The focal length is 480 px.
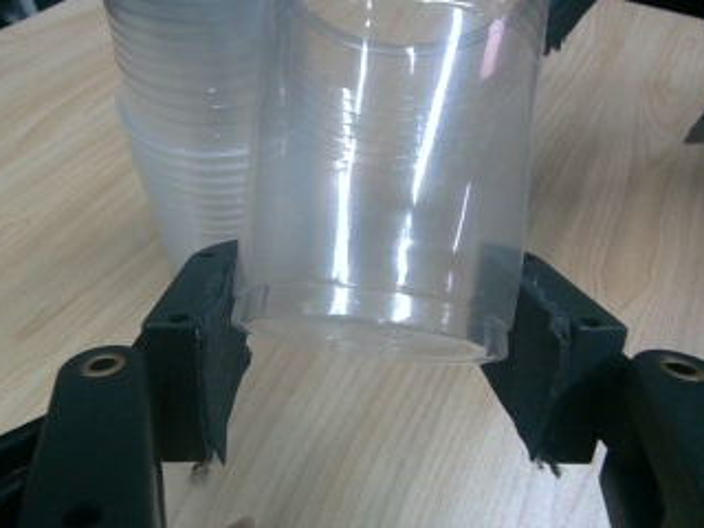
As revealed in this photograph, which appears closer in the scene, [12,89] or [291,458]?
[291,458]

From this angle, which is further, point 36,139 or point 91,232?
point 36,139

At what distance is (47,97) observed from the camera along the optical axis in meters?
0.31

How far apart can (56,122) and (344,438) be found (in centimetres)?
27.0

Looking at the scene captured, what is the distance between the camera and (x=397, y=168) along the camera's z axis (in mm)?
79

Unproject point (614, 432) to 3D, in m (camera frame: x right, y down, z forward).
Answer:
(0.040, 0.026, 0.076)

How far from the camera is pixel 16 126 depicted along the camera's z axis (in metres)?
0.29

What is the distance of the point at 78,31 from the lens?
368mm

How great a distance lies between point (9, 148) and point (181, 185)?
0.650 ft

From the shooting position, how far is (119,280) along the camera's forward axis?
223 millimetres

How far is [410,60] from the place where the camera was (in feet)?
0.26

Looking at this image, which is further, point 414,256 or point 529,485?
point 529,485

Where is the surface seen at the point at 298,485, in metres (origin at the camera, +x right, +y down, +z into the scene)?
(-0.020, 0.081, 0.174)

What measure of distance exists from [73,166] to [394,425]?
0.23 m

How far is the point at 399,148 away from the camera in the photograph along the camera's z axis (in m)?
0.08

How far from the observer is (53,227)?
0.790 feet

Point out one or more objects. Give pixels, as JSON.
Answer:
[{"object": "single clear plastic cup", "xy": [388, 188]}]

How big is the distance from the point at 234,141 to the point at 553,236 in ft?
0.61
